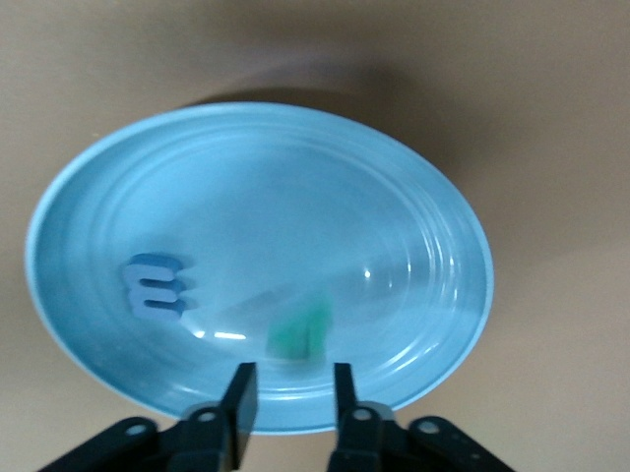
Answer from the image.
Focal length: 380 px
range to the surface at (394, 122):
5.7 inches
further back: the surface at (60, 448) or the surface at (49, 324):
the surface at (60, 448)
nearer the camera, the surface at (102, 416) or the surface at (83, 147):
the surface at (83, 147)
